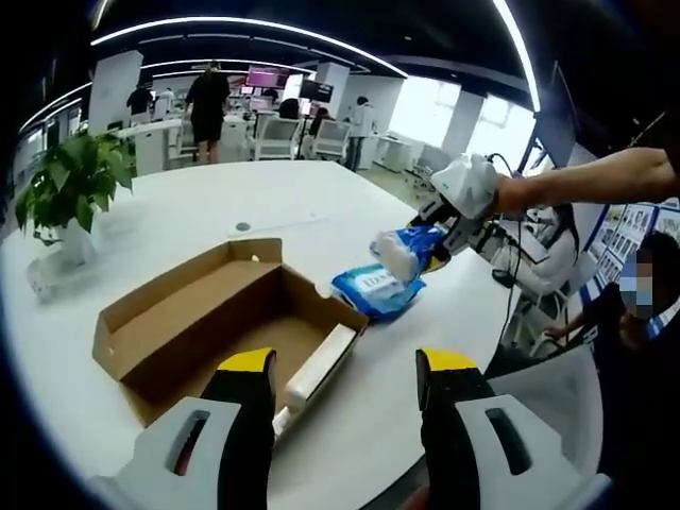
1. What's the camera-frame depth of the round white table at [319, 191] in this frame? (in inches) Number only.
32.2
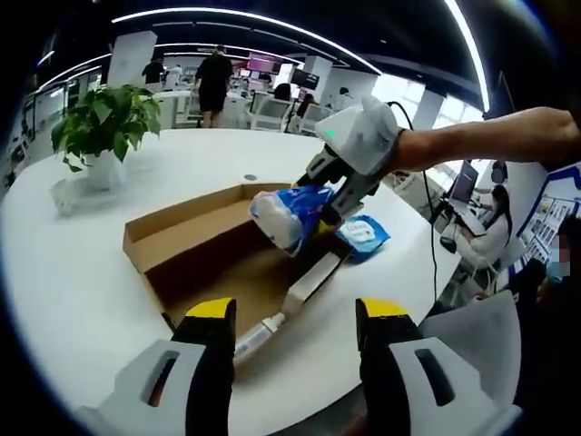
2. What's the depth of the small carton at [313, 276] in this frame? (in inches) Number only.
11.0
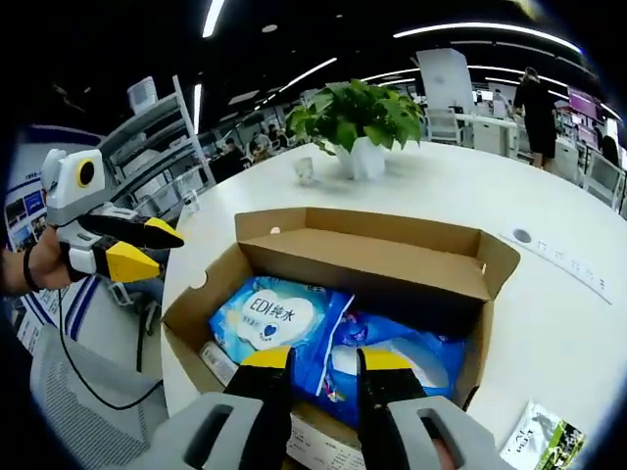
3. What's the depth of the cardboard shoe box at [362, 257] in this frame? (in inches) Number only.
8.2
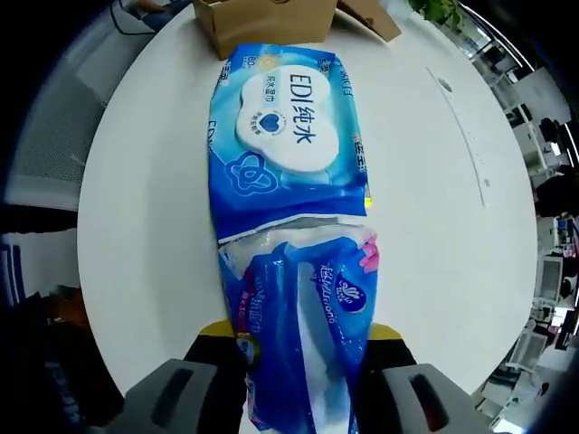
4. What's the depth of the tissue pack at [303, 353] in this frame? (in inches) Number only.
2.5
